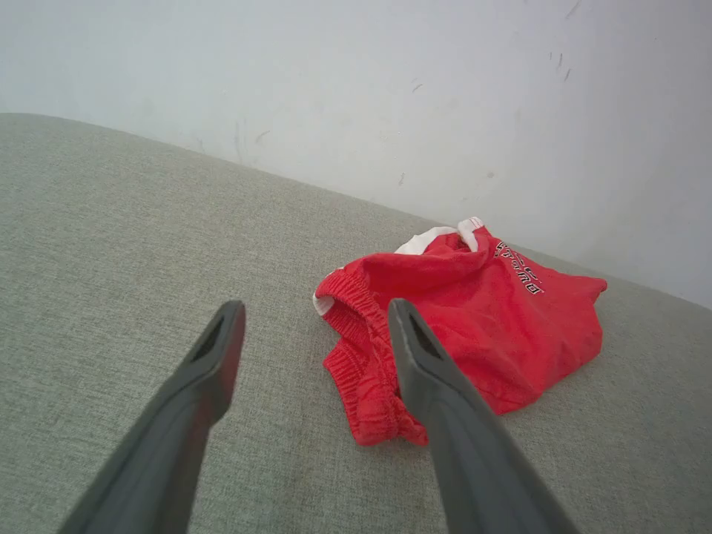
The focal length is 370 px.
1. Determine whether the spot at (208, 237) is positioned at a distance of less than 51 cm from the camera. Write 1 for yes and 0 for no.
1
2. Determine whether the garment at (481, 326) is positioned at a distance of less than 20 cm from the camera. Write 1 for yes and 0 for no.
0
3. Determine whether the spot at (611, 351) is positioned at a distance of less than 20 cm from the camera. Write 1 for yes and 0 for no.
0
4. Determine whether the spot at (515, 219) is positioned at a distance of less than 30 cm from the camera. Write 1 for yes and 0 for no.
0
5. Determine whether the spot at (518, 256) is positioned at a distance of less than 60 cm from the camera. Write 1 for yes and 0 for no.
1
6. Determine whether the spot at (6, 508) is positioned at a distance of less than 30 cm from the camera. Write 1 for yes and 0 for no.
1
